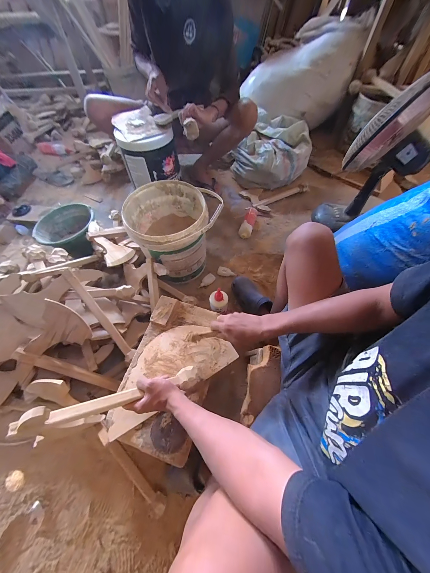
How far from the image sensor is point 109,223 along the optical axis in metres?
1.14

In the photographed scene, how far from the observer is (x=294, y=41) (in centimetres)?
114.0

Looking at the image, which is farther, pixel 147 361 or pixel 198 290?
pixel 198 290

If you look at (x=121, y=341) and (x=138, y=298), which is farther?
(x=138, y=298)

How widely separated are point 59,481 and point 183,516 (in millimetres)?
416

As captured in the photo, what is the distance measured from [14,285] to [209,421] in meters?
0.69

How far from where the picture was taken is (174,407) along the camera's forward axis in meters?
0.42

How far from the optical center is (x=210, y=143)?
117.2 cm

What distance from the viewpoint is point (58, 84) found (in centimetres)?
172.6

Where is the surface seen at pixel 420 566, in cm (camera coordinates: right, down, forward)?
(14.2, 19.4, 13.5)

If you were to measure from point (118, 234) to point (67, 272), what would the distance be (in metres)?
0.34

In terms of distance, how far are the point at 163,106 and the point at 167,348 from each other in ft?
3.51

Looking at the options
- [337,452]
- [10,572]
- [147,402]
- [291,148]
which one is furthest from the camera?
[291,148]

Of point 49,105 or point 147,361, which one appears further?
point 49,105

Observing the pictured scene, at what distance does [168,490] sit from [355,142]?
55.00 inches

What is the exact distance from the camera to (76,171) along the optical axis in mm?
1273

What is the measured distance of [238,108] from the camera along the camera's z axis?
861 millimetres

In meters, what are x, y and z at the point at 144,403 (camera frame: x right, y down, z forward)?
(-0.157, 0.260, 0.434)

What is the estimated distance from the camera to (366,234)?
0.59m

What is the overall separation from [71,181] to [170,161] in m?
0.83

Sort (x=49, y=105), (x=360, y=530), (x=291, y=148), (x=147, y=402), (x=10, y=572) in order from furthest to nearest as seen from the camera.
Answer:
(x=49, y=105) → (x=291, y=148) → (x=10, y=572) → (x=147, y=402) → (x=360, y=530)

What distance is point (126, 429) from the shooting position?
1.585 ft

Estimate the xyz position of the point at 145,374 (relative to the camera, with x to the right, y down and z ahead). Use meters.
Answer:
(-0.192, 0.243, 0.541)
